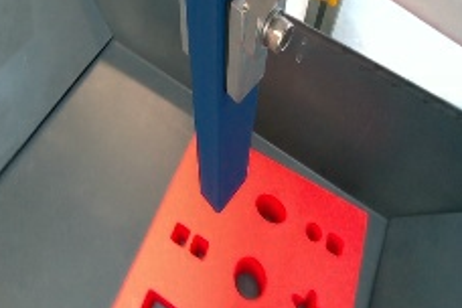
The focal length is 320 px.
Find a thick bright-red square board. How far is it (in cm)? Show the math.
Position in the image: (302, 244)
Edges: (137, 253), (355, 290)
Apparent span = sqrt((355 - 137)**2 + (290 - 253)**2) = 221 px
True span ~ 24.5 cm
Depth = focal length * true span / apparent span = 320 * 24.5 / 221 = 35.5 cm
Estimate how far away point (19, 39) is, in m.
0.48
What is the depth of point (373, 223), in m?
0.43
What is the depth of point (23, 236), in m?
0.42
